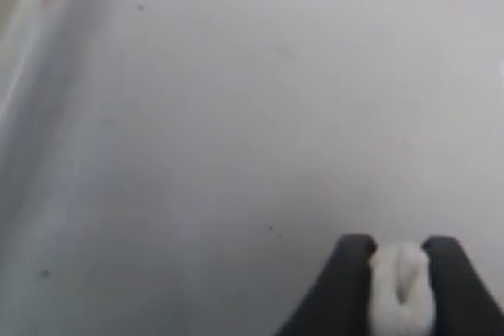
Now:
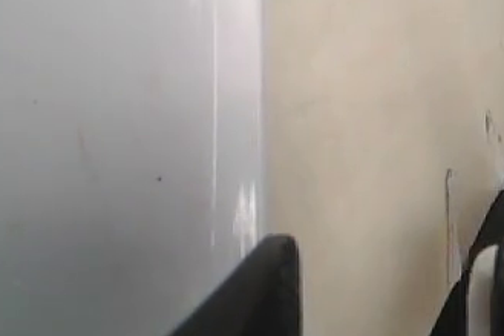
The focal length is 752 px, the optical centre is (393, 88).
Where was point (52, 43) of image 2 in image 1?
out of view
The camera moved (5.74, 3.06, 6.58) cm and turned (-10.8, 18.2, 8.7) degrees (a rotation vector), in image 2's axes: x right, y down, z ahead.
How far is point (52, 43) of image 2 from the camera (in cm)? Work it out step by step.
Match in image 1: out of view, so can't triangulate
Depth ≈ 18.7 cm
